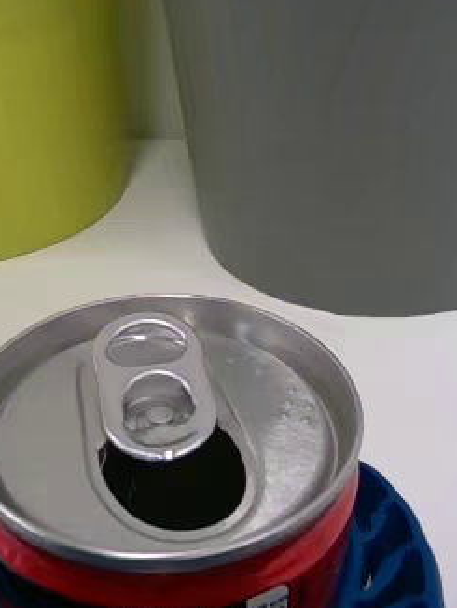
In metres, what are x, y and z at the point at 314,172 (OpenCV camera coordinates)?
(0.030, -0.048, 0.265)

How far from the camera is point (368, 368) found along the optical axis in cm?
27.1

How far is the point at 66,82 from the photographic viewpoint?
322 mm

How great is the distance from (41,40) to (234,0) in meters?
0.10

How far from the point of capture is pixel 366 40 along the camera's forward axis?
23.0cm

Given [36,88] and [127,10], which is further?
[127,10]

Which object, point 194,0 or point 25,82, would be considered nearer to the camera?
point 194,0

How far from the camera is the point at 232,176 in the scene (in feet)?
0.95

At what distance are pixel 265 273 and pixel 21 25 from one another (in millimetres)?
146

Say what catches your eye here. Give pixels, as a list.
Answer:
- can [165,498]

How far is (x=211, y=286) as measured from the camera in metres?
0.32

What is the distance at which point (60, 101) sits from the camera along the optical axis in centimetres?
32.5

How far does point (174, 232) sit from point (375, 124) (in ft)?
0.47

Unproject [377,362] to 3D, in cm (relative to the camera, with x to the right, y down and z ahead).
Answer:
(5.3, 2.0, 27.4)

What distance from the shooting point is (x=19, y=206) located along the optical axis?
33.9 centimetres

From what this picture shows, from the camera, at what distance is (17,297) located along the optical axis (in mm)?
320

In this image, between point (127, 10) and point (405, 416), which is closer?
point (405, 416)

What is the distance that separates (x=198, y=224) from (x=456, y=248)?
13.4cm
